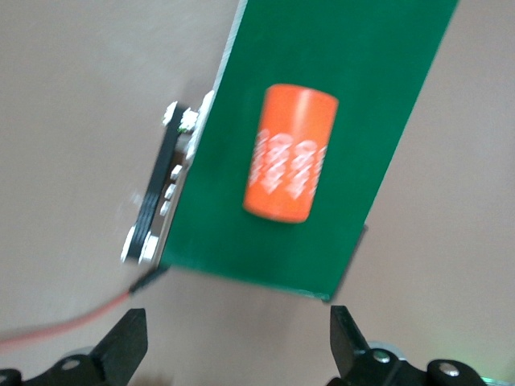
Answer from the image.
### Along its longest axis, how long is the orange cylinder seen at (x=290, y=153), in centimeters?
Taking its longest dimension, the orange cylinder seen at (x=290, y=153) measures about 9.1 centimeters.

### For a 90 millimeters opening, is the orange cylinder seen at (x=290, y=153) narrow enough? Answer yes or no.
yes

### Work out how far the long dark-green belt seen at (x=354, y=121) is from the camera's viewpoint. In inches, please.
In this image, the depth of the long dark-green belt seen at (x=354, y=121) is roughly 9.1 inches.

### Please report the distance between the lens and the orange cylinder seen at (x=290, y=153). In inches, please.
The orange cylinder seen at (x=290, y=153) sits 8.2 inches from the camera.

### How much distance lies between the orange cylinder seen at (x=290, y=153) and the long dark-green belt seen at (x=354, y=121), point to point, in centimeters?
The Euclidean distance from the orange cylinder seen at (x=290, y=153) to the long dark-green belt seen at (x=354, y=121) measures 6.3 centimeters.

